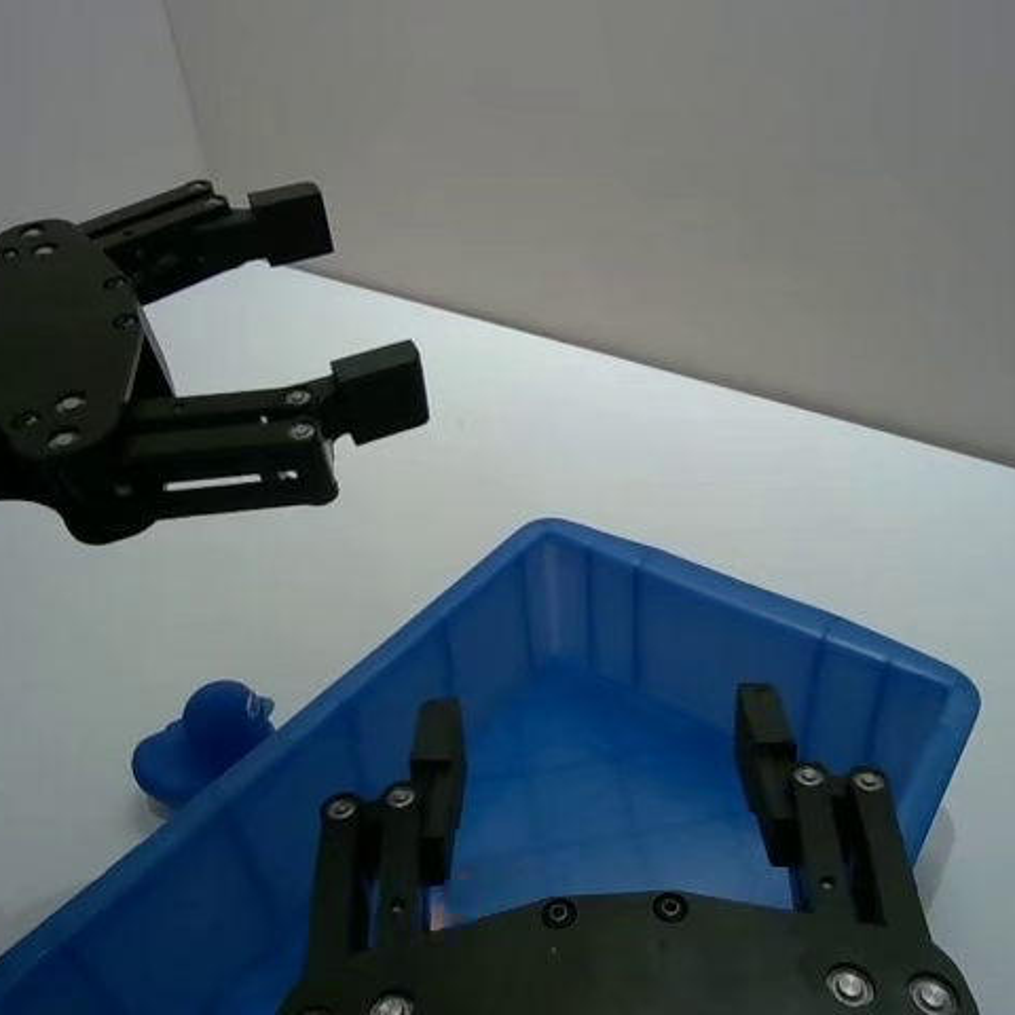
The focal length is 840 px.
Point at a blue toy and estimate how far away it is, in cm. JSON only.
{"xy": [201, 741], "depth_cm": 31.2}
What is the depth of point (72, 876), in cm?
30.9
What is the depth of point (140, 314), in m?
0.181
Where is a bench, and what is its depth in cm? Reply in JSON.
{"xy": [665, 476], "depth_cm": 49.8}
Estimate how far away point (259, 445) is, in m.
0.164
